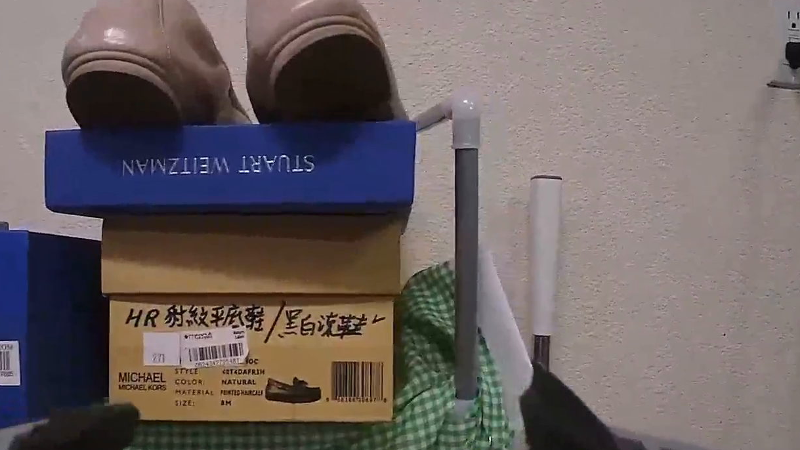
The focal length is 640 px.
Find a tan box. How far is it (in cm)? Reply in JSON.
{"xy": [203, 347], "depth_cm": 30.8}
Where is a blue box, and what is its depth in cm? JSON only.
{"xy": [197, 166], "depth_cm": 27.6}
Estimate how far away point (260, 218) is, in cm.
30.0
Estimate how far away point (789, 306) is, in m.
0.665
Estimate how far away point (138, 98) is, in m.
0.263
